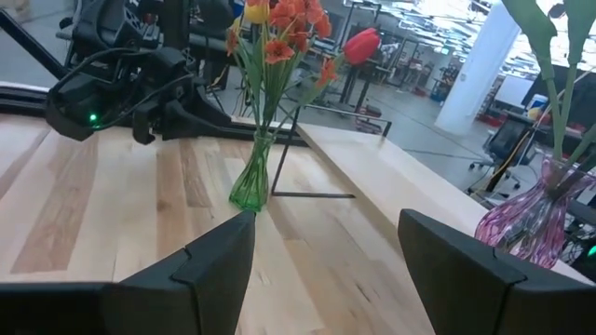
To start with the leftmost of the two items in the image, which should the arm pick up, the green vase at [249, 194] or the pink vase at [520, 227]?

the green vase

Where should a robot be, right or left of the pink vase at [520, 227], to pull it away from the side edge of the picture it's nearest?

left

